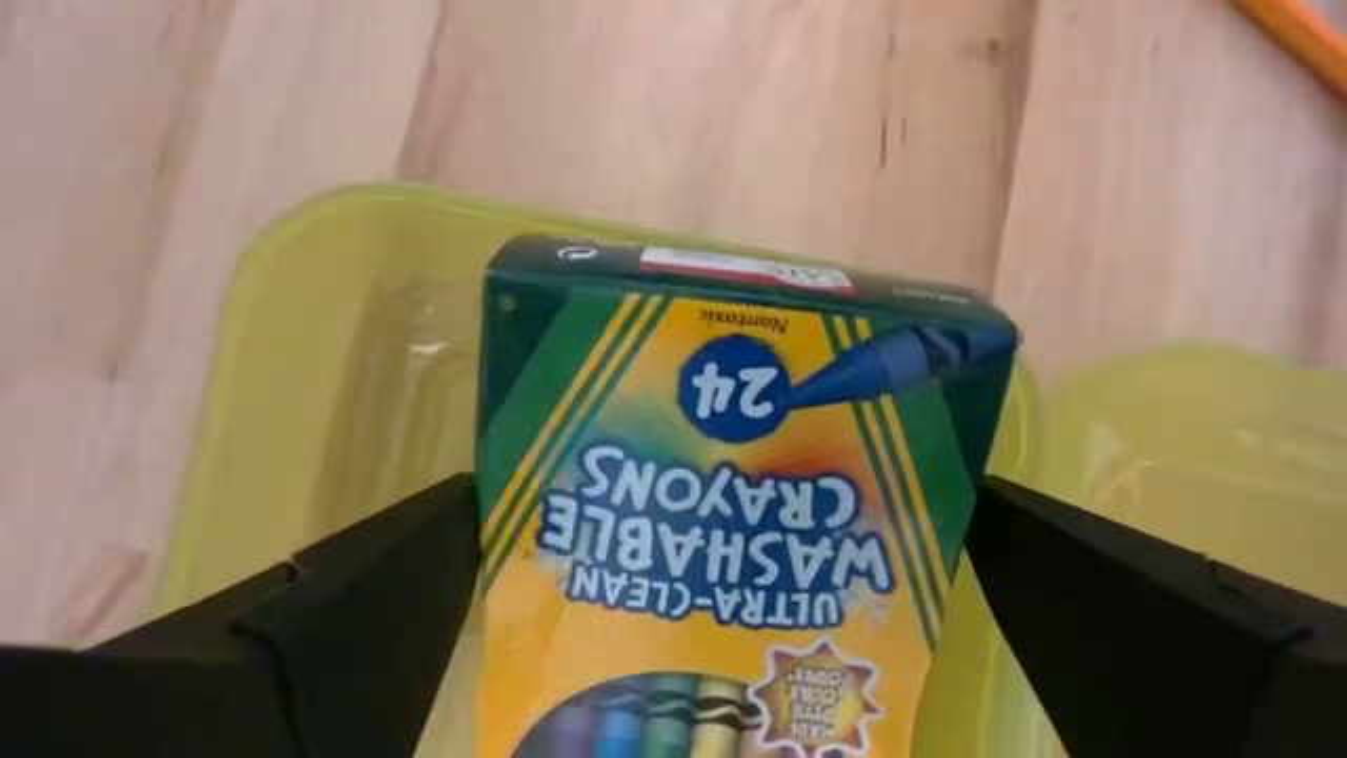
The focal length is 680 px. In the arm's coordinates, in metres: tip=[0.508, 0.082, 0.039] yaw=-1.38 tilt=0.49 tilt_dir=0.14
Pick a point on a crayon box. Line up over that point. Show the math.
Crayon box: pixel (725, 535)
Going straight down, the gripper lands at: (733, 499)
Offset right in the image ≈ -0.002 m
Offset up in the image ≈ -0.006 m
Image right, in the arm's axes = (cos(yaw), sin(yaw)) = (cos(-1.38), sin(-1.38)) = (0.190, -0.982)
Image up, in the arm's axes = (-sin(yaw), cos(yaw)) = (0.982, 0.190)
Move = offset right × image right + offset up × image up = -0.002 × (0.190, -0.982) + (-0.006) × (0.982, 0.190) = (-0.006, 0.001) m
Target = tip + move = (0.508, 0.082) + (-0.006, 0.001) = (0.502, 0.083) m
Distance to move = √((-0.006)² + 0.001²) = 0.006 m
Lined up already (within 0.02 m)? 0.006 < 0.02, so yes
